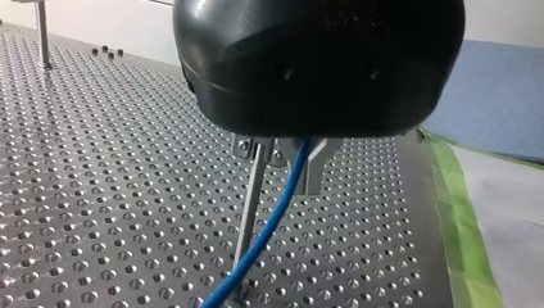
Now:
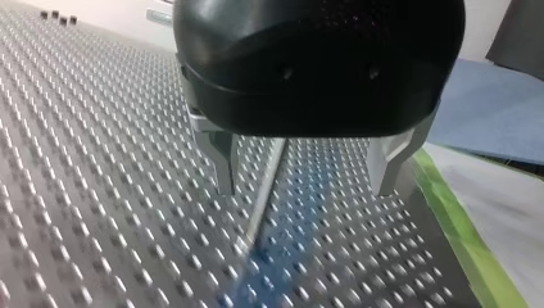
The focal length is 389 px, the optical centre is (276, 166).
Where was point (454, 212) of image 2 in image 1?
[470, 241]
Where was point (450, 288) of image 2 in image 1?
out of view
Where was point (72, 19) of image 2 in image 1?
[119, 52]
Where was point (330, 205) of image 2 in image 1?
[327, 242]
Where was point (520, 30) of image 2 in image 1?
out of view
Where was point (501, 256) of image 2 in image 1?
[510, 292]
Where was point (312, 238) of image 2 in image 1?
[297, 281]
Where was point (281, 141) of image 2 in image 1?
[246, 208]
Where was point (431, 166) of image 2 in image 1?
[460, 183]
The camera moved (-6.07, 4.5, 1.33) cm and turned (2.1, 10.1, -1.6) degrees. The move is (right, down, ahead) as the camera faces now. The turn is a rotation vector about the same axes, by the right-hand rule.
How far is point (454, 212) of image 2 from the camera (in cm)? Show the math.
Match in image 1: (470, 241)
Lens distortion: small
Without the rotation = (470, 241) rotated by (-2.1, -10.1, 1.6) degrees = (389, 255)
Parallax in x = 389 - 454 = -65 px
Pixels from centre = 389 - 276 = 113 px
Depth = (focal length × move right - pixels from centre × move ahead) / parallax = (389 × (-6.07) - 113 × 1.33) / (-65) = (-2361.23 - 150.29) / (-65) = -2511.52 / (-65) = 38.6 cm
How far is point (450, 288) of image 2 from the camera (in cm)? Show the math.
Match in image 1: out of view, so can't triangulate
Estimated depth ≈ 26.1 cm
